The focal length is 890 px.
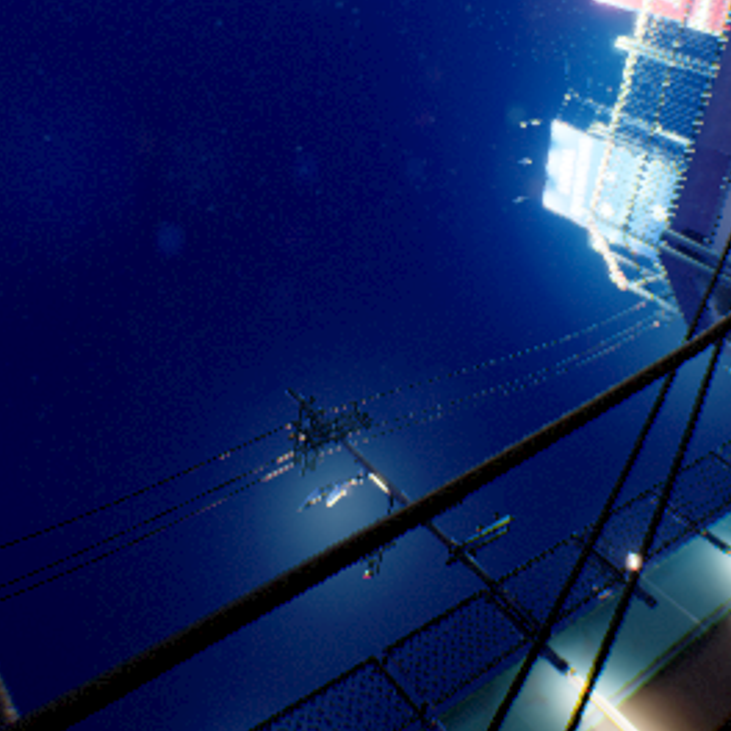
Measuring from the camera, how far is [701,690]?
52.6ft

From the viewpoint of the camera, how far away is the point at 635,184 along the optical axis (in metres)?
20.8

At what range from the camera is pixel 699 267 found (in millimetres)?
19649

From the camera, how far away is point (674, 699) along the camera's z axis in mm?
15795

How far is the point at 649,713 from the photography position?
50.9 feet

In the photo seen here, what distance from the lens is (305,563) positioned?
4.72ft

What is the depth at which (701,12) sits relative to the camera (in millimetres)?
19814

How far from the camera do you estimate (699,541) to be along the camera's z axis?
18.9 metres
